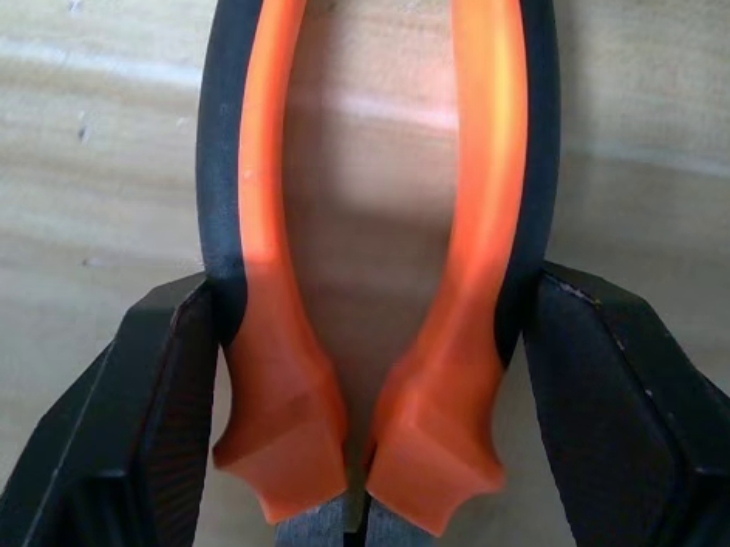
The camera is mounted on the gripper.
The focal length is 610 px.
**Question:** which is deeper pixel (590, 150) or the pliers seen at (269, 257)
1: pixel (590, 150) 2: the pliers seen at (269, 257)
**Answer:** 1

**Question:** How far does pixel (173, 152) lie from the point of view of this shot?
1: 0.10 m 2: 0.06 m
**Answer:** 1

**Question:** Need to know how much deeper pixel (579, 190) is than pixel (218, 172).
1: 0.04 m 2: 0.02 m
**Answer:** 2

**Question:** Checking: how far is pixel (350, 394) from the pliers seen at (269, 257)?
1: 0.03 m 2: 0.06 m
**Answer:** 1

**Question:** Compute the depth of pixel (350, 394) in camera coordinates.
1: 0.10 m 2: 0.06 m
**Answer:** 1

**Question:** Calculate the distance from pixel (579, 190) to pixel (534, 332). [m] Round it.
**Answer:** 0.03 m

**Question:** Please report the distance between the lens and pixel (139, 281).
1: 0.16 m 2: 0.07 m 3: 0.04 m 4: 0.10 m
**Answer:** 4

